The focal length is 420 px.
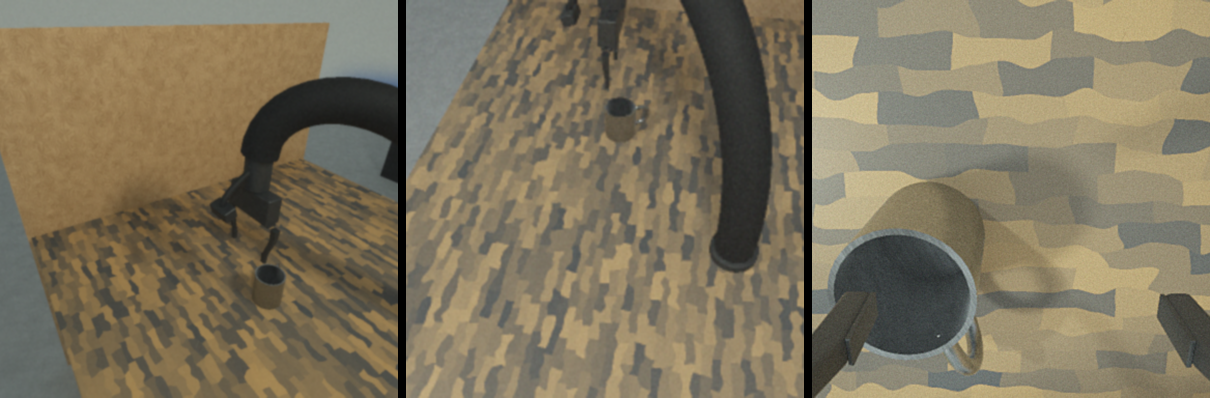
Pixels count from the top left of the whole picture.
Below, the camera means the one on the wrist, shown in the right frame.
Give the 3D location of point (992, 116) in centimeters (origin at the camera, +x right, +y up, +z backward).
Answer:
(-1.1, 4.8, -24.4)

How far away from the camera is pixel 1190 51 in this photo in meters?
0.234

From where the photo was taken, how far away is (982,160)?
0.825 ft

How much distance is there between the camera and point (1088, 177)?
25.6 cm

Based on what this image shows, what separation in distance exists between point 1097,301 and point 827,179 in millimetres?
192

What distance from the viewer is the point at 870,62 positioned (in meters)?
0.234

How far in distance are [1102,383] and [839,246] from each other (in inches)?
8.25

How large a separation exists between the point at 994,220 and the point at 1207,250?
0.454 ft

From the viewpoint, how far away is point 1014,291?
28.0cm

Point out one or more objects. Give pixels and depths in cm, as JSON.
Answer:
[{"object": "mug", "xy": [919, 275], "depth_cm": 27.1}]

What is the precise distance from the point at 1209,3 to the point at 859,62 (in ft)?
0.639

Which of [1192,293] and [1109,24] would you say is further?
[1192,293]

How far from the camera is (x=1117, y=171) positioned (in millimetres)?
255

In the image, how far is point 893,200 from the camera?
0.754 feet

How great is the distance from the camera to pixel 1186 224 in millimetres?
266

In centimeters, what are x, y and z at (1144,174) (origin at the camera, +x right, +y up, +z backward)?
(8.1, 1.5, -25.5)
